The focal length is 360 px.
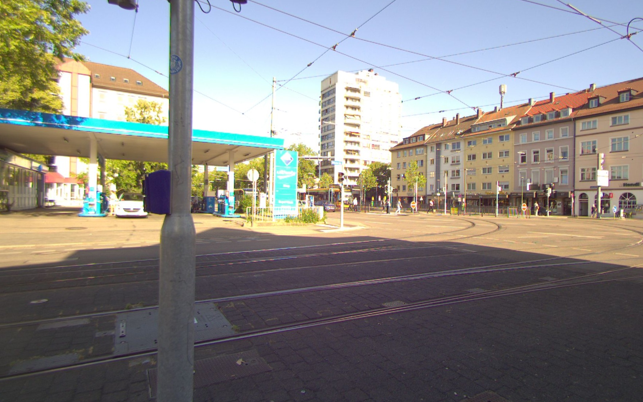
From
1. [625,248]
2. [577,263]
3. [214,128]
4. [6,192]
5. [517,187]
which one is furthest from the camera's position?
[517,187]

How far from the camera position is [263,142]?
23.7m

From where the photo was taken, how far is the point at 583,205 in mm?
54473

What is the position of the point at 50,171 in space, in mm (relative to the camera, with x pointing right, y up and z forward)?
(-33785, 3563, 46195)

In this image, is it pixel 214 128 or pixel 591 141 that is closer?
pixel 214 128

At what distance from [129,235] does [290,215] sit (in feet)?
25.6

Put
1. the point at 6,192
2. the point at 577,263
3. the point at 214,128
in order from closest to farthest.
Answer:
the point at 577,263
the point at 214,128
the point at 6,192

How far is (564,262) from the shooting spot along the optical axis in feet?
26.3

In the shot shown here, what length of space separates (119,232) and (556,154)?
61719 mm

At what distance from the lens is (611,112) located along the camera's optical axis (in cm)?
4899

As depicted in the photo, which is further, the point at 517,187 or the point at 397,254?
the point at 517,187

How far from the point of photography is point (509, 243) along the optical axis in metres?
11.2

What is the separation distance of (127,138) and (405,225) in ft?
58.4

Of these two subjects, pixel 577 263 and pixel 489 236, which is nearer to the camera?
pixel 577 263

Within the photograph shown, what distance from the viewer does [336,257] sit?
8220 millimetres

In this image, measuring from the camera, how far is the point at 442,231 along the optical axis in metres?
14.9

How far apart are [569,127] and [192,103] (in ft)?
216

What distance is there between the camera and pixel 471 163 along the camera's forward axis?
6977cm

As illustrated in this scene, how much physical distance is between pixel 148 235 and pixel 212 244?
422 cm

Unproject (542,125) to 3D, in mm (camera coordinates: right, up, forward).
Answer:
(36286, 11962, 57572)

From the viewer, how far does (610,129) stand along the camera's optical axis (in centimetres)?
4899

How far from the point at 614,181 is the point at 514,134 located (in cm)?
1736

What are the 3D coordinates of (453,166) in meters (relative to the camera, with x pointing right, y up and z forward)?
(27.51, 6.96, 73.52)
